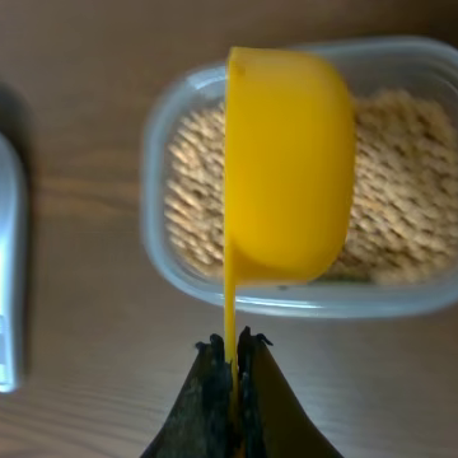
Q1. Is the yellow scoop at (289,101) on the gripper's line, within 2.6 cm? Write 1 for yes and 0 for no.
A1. 0

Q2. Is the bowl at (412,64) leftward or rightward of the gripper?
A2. right

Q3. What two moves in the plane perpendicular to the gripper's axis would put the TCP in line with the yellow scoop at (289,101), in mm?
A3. 16 mm to the right, then 58 mm up

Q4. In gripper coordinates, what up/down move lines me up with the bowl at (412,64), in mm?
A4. 61 mm up

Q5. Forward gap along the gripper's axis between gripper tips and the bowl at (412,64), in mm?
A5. 121 mm

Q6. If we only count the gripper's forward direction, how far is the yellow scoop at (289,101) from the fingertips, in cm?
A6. 2.7 cm

